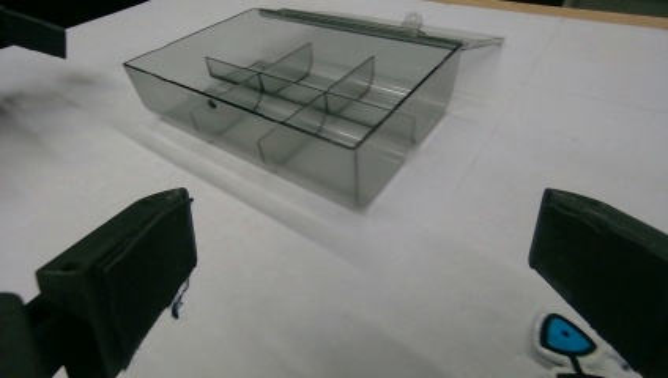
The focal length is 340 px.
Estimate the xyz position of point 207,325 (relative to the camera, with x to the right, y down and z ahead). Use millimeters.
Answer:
(-51, 55, 137)

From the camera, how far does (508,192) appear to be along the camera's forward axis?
0.578 ft

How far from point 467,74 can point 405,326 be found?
0.702ft

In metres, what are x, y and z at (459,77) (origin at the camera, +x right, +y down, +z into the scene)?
(0.098, -0.086, 0.266)

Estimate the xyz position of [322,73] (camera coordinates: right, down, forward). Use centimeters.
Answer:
(-0.9, -9.5, 28.2)

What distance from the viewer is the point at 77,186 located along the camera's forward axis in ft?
0.674

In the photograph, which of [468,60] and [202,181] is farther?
[468,60]

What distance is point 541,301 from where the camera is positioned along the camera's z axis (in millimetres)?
134

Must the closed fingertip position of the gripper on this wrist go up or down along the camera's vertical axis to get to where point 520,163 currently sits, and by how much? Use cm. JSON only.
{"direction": "up", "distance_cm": 2.1}

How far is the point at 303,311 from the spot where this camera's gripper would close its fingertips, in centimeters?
5.4

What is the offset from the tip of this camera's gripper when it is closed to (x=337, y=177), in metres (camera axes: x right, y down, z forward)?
(-0.007, -0.012, 0.044)

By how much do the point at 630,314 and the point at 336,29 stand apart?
0.244 m

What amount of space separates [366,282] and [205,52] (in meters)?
0.219

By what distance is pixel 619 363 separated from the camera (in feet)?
0.377

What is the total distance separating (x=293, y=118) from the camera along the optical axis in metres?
0.230

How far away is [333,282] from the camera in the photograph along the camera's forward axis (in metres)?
0.146

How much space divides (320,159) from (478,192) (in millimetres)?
85

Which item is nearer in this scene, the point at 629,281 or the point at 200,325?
the point at 629,281

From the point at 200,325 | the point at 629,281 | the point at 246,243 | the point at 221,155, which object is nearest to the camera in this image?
the point at 629,281

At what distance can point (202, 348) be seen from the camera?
130mm

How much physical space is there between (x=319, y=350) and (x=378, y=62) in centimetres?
19.9

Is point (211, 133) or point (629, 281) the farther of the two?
point (211, 133)

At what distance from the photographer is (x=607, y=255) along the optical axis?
66 mm

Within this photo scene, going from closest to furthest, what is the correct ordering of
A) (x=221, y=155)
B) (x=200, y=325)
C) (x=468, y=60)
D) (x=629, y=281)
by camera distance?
(x=629, y=281) < (x=200, y=325) < (x=221, y=155) < (x=468, y=60)

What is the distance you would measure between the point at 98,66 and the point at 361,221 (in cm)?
32.7

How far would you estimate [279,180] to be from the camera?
0.196 metres

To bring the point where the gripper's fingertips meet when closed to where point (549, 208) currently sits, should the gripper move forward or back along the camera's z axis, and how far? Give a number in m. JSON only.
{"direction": "back", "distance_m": 0.036}
